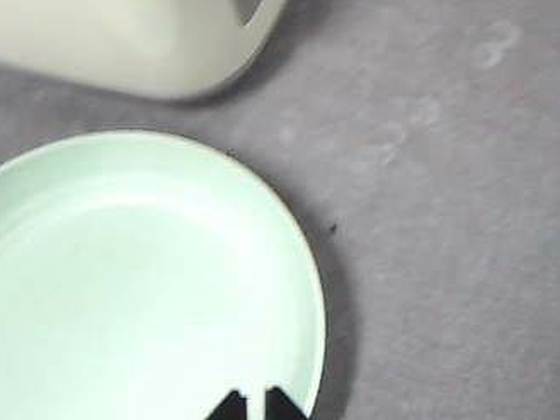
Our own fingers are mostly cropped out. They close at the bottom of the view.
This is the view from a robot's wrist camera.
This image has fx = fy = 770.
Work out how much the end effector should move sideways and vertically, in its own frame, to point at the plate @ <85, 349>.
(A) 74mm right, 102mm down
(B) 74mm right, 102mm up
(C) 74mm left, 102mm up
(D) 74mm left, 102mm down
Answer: (D) 74mm left, 102mm down
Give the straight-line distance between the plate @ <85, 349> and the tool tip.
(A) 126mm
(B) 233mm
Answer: (B) 233mm
